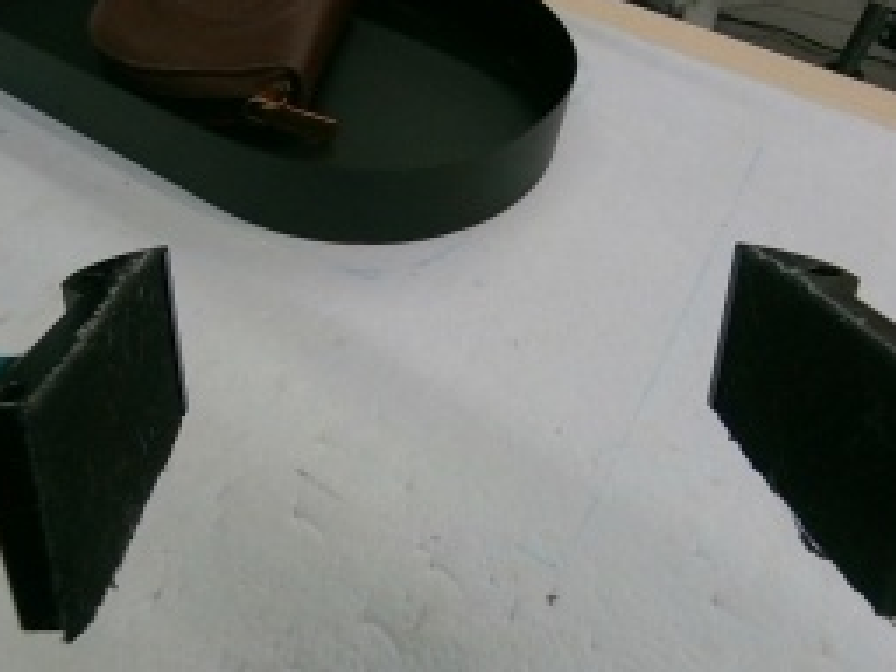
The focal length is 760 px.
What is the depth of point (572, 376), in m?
0.209
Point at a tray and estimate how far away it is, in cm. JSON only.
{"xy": [446, 82], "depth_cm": 30.2}
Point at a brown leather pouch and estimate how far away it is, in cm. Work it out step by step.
Pixel: (222, 12)
Edge pixels: (96, 9), (335, 46)
Size in the image = √((335 - 96)² + (46 - 9)²) = 242 px
Real size ≈ 8.3 cm
Depth = focal length · real size / size in the image = 760 · 8.3 / 242 = 26.1 cm
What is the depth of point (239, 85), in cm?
24.8
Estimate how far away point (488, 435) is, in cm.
19.5
